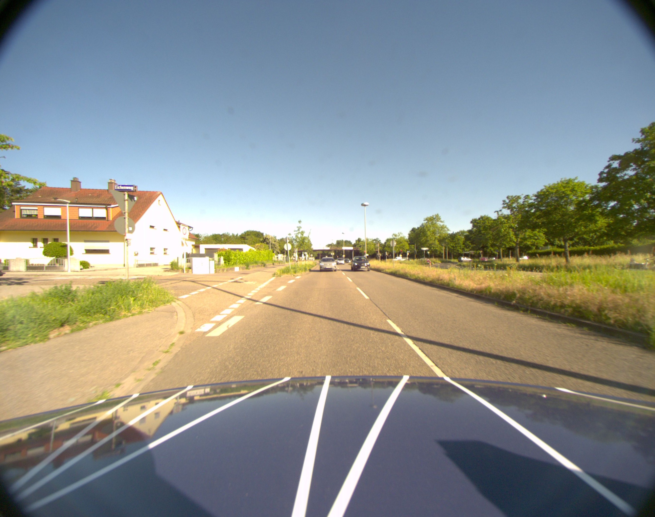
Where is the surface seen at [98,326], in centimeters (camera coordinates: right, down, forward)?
(-495, 141, 495)

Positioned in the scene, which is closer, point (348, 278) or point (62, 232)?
point (348, 278)

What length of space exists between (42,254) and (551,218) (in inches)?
1988

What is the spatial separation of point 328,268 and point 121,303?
19792 millimetres

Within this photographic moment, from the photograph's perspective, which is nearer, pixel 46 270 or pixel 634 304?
pixel 634 304

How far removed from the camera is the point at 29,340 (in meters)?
3.86

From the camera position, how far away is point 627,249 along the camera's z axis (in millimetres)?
30800

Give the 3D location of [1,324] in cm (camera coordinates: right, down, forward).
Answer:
(-556, 107, 391)

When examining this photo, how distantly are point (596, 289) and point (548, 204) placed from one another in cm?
2820

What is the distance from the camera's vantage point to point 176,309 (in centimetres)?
697

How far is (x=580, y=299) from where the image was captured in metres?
5.47

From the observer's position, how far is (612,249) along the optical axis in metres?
32.4

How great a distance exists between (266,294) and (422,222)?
215 ft

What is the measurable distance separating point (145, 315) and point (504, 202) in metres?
46.5

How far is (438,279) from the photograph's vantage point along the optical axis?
11.8m

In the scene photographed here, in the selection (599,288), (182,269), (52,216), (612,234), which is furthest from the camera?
(612,234)

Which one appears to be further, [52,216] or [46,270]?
[52,216]

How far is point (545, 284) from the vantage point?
23.8 ft

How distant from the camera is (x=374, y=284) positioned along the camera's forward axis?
43.3 ft

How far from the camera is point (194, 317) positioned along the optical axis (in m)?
6.20

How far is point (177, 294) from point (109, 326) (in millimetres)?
4171

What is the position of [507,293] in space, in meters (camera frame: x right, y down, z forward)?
(5.65, 1.02, 7.28)

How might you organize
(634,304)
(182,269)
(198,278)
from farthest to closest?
(182,269)
(198,278)
(634,304)
